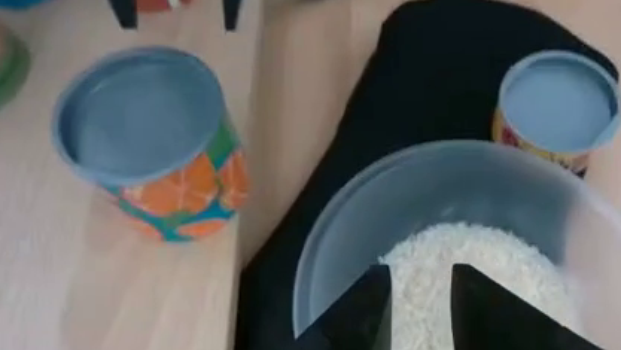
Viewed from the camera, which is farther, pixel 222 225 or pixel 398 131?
pixel 398 131

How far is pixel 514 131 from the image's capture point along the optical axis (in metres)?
0.25

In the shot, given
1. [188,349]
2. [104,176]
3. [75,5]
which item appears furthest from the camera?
[75,5]

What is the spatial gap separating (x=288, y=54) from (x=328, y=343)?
29.6cm

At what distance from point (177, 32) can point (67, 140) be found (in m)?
0.12

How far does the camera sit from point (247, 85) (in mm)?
274

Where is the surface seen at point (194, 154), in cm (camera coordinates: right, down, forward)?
(-4.3, -0.8, 18.9)

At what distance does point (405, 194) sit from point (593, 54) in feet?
0.57

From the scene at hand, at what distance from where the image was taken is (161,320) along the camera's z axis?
21.4 cm

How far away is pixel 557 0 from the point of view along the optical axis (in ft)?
1.16

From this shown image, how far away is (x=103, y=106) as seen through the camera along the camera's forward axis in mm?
205

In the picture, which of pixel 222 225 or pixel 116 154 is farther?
pixel 222 225

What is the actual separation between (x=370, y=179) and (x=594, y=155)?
0.17 m

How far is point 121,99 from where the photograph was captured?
206 millimetres

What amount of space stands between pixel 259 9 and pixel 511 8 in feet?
0.54

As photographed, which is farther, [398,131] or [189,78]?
[398,131]

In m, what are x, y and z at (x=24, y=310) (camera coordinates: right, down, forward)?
(-0.123, 0.059, 0.222)

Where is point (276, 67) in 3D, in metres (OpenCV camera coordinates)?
(-0.022, -0.073, 0.337)

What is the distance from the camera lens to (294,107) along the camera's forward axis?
0.32 m

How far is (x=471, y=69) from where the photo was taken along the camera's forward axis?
0.30m

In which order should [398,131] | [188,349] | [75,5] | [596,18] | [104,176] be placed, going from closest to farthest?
[104,176], [188,349], [398,131], [75,5], [596,18]

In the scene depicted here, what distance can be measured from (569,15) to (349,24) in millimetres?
167

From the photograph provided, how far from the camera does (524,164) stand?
0.22 meters
